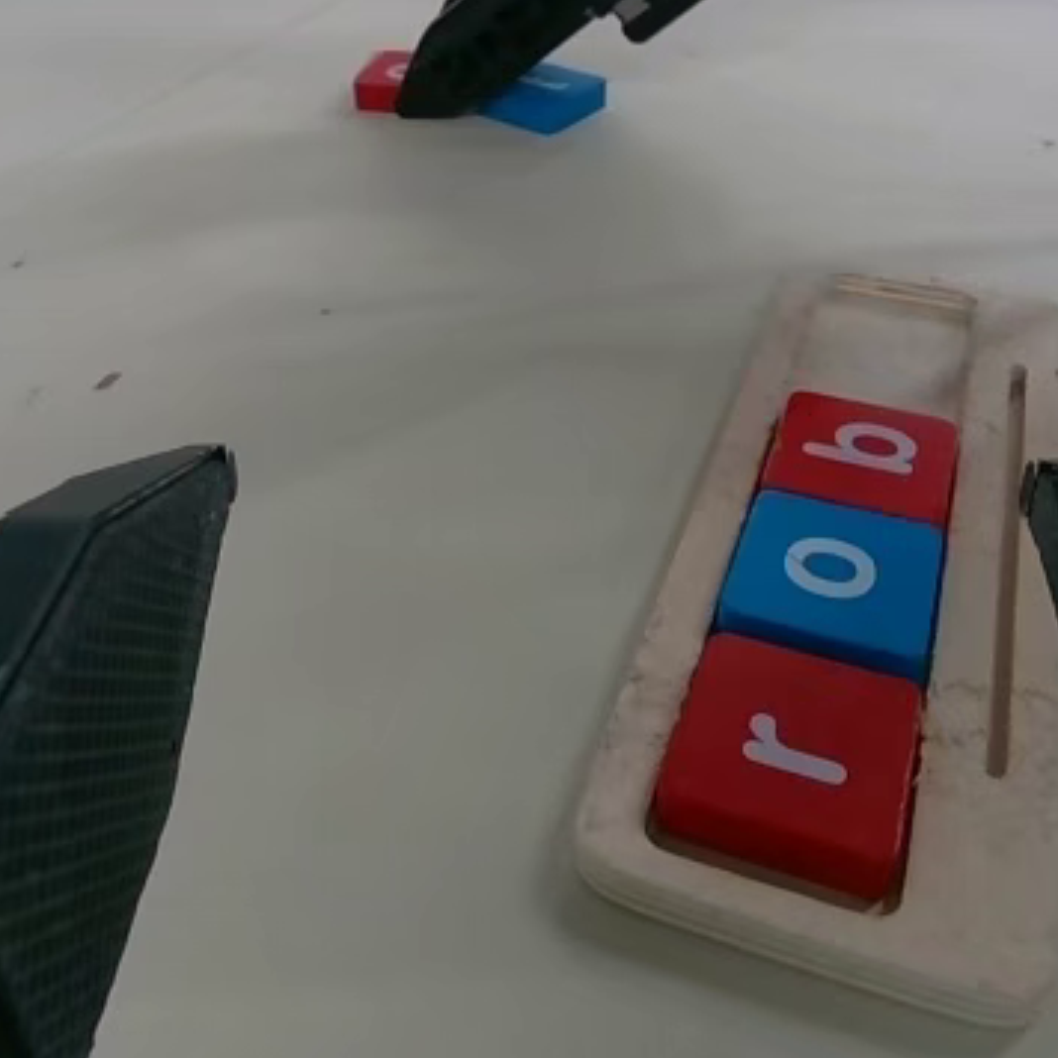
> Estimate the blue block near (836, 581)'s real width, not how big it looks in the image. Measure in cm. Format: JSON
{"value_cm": 3.1}
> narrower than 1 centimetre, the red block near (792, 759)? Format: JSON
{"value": false}
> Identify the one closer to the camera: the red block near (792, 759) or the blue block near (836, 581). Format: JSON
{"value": "red block"}
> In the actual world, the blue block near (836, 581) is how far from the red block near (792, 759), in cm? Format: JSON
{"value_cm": 3.5}
